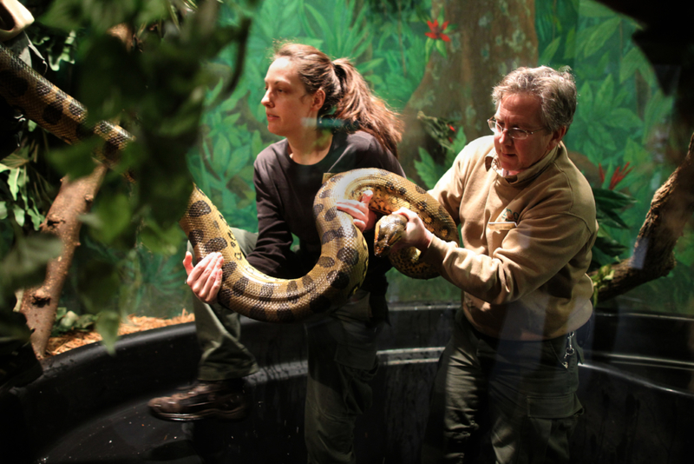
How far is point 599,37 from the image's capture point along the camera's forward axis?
85 centimetres

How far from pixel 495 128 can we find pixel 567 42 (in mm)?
260

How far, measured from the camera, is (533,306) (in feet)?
3.96

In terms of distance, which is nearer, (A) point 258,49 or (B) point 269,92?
(A) point 258,49

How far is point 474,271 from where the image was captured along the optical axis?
1.18m

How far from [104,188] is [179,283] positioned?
2.27m

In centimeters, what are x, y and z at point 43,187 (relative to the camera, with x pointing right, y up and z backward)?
(-163, 24, -225)

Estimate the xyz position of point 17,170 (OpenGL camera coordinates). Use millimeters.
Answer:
(-1669, 310, -2127)

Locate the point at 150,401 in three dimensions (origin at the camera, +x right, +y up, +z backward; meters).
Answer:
(-0.79, -0.68, -1.69)

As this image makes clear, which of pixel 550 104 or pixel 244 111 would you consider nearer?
pixel 550 104

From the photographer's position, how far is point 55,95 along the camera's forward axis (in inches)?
52.3

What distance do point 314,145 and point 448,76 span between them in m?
0.65

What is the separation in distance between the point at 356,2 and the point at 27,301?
1.91 m

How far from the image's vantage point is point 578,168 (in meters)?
1.20

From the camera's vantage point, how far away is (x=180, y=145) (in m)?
0.33

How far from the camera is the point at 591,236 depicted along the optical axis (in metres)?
1.21

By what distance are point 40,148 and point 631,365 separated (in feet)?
9.49

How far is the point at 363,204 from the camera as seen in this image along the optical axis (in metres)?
1.44

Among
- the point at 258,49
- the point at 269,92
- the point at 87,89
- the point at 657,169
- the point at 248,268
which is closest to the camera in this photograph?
the point at 87,89

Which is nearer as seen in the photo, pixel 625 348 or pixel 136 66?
pixel 136 66

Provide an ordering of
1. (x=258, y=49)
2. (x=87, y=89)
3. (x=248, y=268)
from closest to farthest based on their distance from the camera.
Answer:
(x=87, y=89), (x=258, y=49), (x=248, y=268)

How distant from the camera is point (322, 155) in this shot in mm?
1303

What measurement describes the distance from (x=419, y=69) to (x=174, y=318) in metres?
1.95
